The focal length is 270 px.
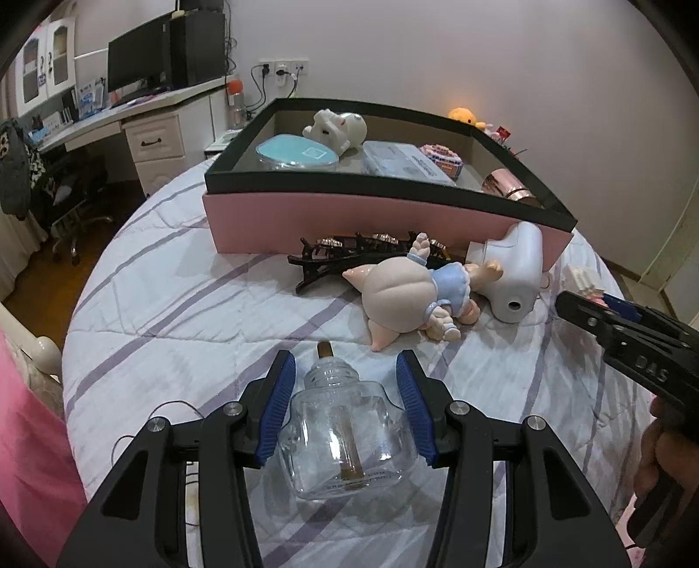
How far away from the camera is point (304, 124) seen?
0.301 meters

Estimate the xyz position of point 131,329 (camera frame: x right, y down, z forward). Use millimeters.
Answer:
(-124, 24, 121)

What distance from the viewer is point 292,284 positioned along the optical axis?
15.7 cm

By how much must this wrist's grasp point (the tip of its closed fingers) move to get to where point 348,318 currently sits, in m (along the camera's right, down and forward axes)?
(0.003, -0.018, 0.015)

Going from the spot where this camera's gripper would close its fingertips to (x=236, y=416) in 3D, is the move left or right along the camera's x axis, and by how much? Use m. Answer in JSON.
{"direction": "left", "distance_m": 0.032}

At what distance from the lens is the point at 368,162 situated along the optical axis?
9.00 inches

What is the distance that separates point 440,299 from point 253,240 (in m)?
0.119

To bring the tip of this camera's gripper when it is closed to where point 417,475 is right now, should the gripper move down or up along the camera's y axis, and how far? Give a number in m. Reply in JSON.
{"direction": "down", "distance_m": 0.047}

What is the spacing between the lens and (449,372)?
129 mm

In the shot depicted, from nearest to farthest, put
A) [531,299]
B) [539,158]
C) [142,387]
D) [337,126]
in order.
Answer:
[142,387] → [531,299] → [337,126] → [539,158]

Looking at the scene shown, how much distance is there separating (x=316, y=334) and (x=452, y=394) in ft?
0.254

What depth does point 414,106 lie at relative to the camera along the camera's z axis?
106.6cm

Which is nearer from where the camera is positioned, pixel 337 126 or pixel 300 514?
pixel 300 514

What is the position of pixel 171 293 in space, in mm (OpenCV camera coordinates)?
(-105, 3, 141)

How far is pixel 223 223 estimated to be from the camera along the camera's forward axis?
0.502 feet

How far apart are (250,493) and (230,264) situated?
0.133 metres

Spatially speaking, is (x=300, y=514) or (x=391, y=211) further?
(x=391, y=211)

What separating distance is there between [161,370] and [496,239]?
0.224m

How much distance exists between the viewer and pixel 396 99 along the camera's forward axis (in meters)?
1.052

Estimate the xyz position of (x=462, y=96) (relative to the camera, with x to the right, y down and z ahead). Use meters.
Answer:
(0.587, -0.936, 0.979)

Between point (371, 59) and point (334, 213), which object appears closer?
point (334, 213)

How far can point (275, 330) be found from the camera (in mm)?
136

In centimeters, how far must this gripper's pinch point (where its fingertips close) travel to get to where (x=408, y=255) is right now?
6.2

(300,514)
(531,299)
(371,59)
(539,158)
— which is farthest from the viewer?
(539,158)

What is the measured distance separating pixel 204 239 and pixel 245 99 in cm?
135.4

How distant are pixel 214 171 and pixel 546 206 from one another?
10.65 inches

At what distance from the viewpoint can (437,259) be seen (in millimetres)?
154
